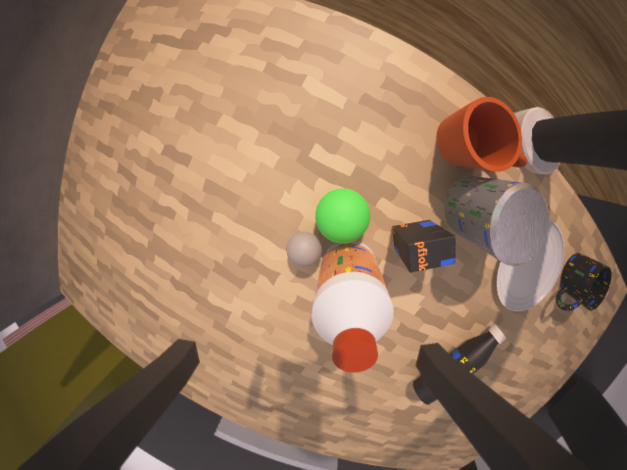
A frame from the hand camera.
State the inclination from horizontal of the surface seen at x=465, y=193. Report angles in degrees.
90
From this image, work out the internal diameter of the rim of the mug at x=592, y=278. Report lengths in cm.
7.3
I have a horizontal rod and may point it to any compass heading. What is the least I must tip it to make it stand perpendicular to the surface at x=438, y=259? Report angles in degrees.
90
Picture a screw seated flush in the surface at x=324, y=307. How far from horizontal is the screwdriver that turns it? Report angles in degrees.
33
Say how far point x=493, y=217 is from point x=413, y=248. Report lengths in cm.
7.6
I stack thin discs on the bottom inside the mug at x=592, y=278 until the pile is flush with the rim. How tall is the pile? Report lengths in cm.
7.0
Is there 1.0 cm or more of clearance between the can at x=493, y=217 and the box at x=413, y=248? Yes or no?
Yes.
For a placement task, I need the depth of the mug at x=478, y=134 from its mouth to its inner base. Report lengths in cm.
7.6
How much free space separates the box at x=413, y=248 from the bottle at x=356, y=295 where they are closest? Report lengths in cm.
2.5
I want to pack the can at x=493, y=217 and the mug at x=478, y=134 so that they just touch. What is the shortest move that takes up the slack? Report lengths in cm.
0.8
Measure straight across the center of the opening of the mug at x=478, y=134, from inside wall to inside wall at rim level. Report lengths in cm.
6.0
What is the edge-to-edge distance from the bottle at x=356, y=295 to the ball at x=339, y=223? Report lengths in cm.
0.6
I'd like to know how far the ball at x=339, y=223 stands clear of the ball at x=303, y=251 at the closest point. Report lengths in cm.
1.0
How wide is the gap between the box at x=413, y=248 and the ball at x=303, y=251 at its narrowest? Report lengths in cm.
8.3
